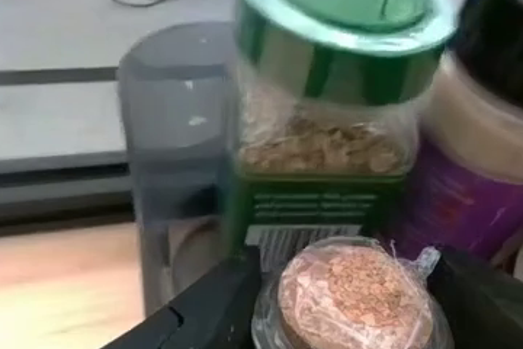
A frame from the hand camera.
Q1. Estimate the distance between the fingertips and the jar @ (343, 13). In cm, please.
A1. Something like 5.5 cm.

